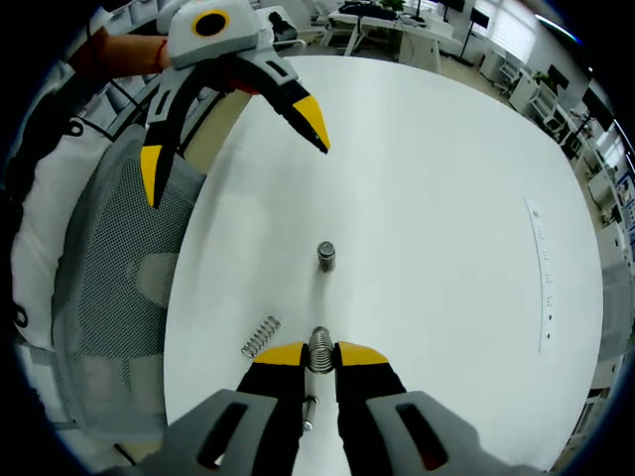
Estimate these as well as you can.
Pixel (333,166) is how far from the camera? Give it in cm. 27.6 cm
Roughly how far is pixel (333,166) from pixel (405,100) in the actual scene? Give it in cm. 26.2 cm
Where along the depth axis is pixel (306,353), counting from the camera? Give it in cm. 10.2 cm
